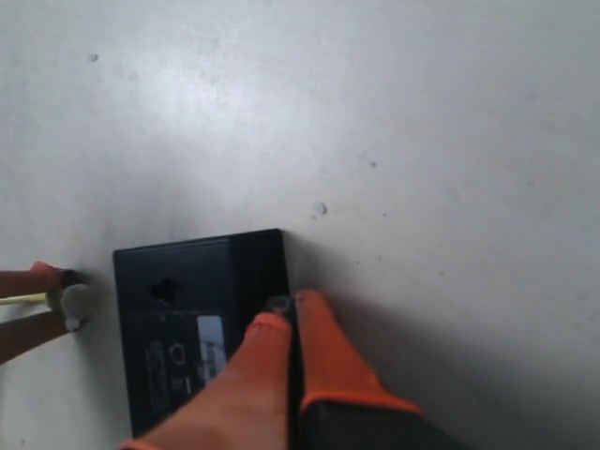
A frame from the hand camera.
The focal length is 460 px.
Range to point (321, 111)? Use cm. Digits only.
13.1
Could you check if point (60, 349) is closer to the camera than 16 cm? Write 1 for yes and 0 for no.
0
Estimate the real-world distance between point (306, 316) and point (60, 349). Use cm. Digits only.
16.5
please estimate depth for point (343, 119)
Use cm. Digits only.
12.7
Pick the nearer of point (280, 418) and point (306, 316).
point (280, 418)
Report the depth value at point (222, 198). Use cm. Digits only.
15.4
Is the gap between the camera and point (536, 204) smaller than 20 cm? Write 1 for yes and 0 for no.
1
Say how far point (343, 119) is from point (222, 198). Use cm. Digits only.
5.1
